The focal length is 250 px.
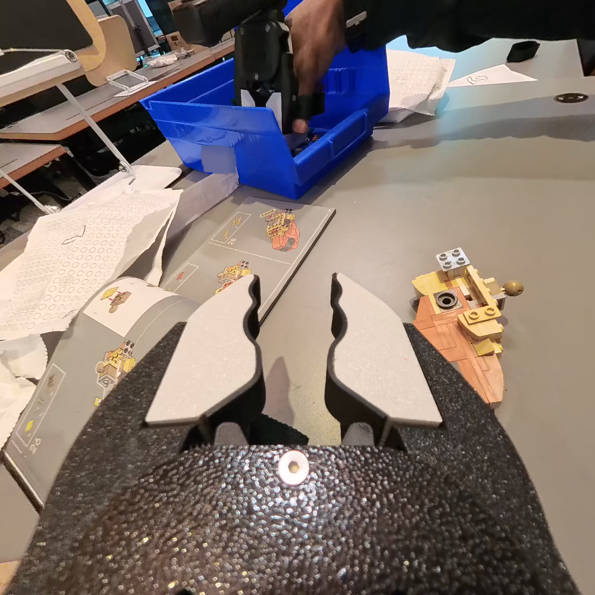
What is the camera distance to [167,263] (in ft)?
0.940

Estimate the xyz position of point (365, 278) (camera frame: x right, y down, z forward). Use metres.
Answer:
(0.060, -0.017, 0.220)

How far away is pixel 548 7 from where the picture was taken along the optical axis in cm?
22.2

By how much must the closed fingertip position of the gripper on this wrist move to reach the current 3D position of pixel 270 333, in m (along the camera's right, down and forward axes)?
(-0.022, 0.040, 0.062)

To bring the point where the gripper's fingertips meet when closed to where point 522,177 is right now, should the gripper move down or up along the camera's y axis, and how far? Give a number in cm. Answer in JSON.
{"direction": "up", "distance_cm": 11.5}

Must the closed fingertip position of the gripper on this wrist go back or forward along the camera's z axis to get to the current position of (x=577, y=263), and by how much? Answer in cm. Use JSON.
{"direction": "forward", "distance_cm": 4.7}

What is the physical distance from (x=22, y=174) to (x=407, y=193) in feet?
5.393

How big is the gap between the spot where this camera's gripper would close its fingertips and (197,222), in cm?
24.2

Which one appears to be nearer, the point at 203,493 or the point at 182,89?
the point at 203,493

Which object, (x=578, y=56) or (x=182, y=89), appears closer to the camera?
(x=182, y=89)

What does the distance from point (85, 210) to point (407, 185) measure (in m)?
0.375

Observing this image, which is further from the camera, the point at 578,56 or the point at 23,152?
the point at 23,152

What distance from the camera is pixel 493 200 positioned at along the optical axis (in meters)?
0.249

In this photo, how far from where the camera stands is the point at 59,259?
0.843ft

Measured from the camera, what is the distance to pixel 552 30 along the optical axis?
23.6 cm

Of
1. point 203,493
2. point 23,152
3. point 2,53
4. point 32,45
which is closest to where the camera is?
point 203,493

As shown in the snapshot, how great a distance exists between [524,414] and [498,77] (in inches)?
25.80

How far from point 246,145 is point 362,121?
0.494 feet

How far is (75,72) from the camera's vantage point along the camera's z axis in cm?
36.0

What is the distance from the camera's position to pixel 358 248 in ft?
0.803

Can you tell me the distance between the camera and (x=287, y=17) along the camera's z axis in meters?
0.272

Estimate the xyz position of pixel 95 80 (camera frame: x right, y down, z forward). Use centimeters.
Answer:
(-111.7, -119.7, 137.9)

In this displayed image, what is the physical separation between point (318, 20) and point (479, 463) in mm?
392

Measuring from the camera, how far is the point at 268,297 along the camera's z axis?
22.4cm

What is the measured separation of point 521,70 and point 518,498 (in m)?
0.904

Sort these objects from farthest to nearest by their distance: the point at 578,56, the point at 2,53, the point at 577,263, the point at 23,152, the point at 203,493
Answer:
1. the point at 23,152
2. the point at 578,56
3. the point at 2,53
4. the point at 577,263
5. the point at 203,493

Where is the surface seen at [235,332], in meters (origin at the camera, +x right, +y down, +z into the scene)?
(-0.022, 0.012, 0.087)
